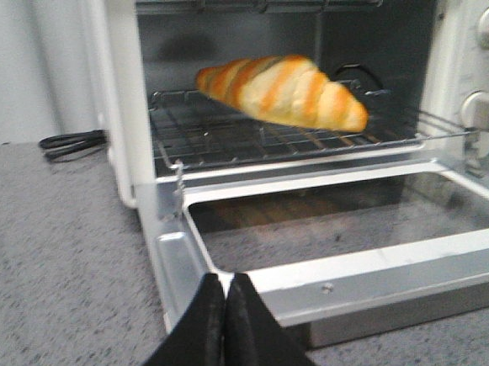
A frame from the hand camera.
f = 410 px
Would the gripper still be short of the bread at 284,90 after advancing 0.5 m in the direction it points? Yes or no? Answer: No
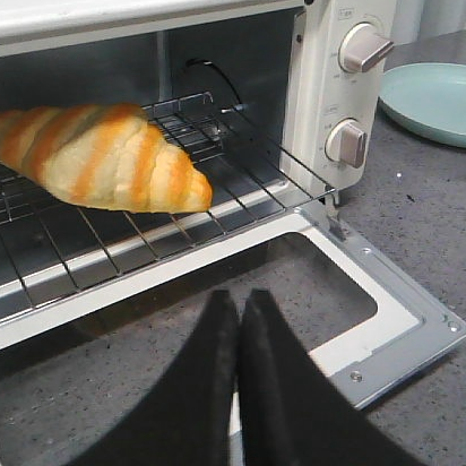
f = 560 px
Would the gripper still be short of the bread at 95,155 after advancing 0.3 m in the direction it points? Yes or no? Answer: No
